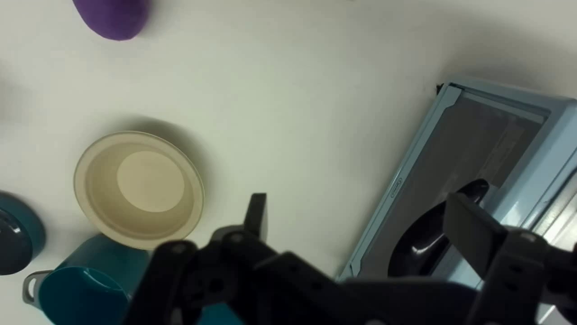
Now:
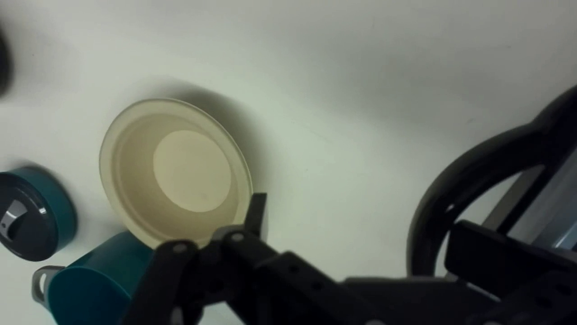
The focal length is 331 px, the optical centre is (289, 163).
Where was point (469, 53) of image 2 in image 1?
[335, 90]
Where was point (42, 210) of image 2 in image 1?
[17, 230]
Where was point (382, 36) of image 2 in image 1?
[282, 80]
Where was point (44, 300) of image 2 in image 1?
[34, 301]
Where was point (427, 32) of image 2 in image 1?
[308, 78]
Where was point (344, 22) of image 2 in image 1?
[256, 72]
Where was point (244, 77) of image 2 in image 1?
[188, 110]
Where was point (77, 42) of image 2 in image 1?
[39, 87]
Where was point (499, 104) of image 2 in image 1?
[356, 120]
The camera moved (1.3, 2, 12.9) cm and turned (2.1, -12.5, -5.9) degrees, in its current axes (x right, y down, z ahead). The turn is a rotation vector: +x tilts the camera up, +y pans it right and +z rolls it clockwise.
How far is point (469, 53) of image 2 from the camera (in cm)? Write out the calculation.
Same point in image 1: (335, 90)
Lens distortion: small
Corrected for the turn = (335, 90) rotated by (-2.1, 12.5, 5.9) degrees = (419, 108)
Parallax in y = 108 - 53 = 55 px
Pixels from centre = 108 - 163 = -55 px
Depth = (focal length · move down - pixels from centre · move ahead) / parallax = (331 · 2 - (-55) · 12.9) / 55 = (662 - (-709.5)) / 55 = 1371.5 / 55 = 24.9 cm
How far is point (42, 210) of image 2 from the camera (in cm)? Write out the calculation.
Same point in image 1: (17, 230)
Lens distortion: small
Corrected for the turn = (17, 230) rotated by (-2.1, 12.5, 5.9) degrees = (115, 211)
Parallax in x = 115 - 42 = 73 px
Pixels from centre = 115 - 289 = -174 px
Depth = (focal length · move right - pixels from centre · move ahead) / parallax = (331 · 1.3 - (-174) · 12.9) / 73 = (430.3 - (-2244.6)) / 73 = 2674.9 / 73 = 36.6 cm
